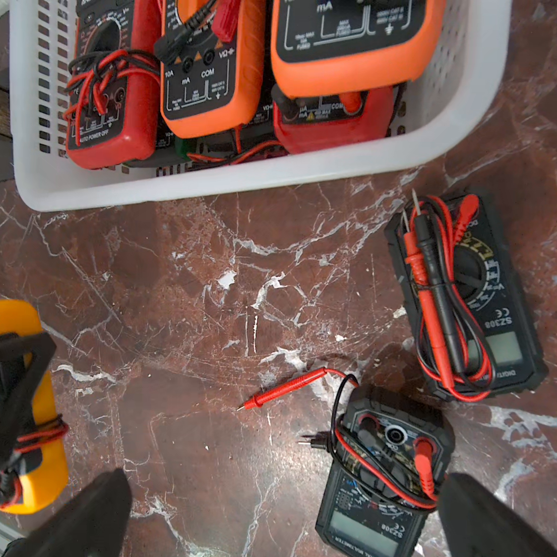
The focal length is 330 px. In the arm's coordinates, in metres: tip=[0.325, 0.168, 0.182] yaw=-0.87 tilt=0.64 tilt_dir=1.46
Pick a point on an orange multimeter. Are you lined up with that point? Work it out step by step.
Orange multimeter: pixel (347, 46)
Spot straight below the gripper: (389, 366)
Gap right in the picture ≈ -0.001 m
Gap up in the picture ≈ 0.151 m
Picture right, in the arm's axes = (cos(yaw), sin(yaw)) = (cos(-0.87), sin(-0.87)) = (0.645, -0.764)
Picture up, in the arm's axes = (-sin(yaw), cos(yaw)) = (0.764, 0.645)
Move = gap right * picture right + gap up * picture up = -0.001 * (0.645, -0.764) + 0.151 * (0.764, 0.645) = (0.115, 0.098) m
Goal = tip + move = (0.325, 0.168) + (0.115, 0.098) = (0.440, 0.266) m
Distance to move = sqrt(0.115^2 + 0.098^2) = 0.151 m
Lined up (within 0.02 m)? 0.151 >= 0.02, so no
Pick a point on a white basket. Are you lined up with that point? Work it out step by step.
White basket: pixel (45, 173)
Spot straight below the gripper: (389, 366)
Gap right in the picture ≈ -0.270 m
Gap up in the picture ≈ 0.143 m
Picture right, in the arm's axes = (cos(yaw), sin(yaw)) = (cos(-0.87), sin(-0.87)) = (0.645, -0.764)
Picture up, in the arm's axes = (-sin(yaw), cos(yaw)) = (0.764, 0.645)
Move = gap right * picture right + gap up * picture up = -0.270 * (0.645, -0.764) + 0.143 * (0.764, 0.645) = (-0.065, 0.299) m
Goal = tip + move = (0.325, 0.168) + (-0.065, 0.299) = (0.260, 0.467) m
Distance to move = sqrt((-0.065)^2 + 0.299^2) = 0.306 m
Lined up (within 0.02 m)? 0.306 >= 0.02, so no
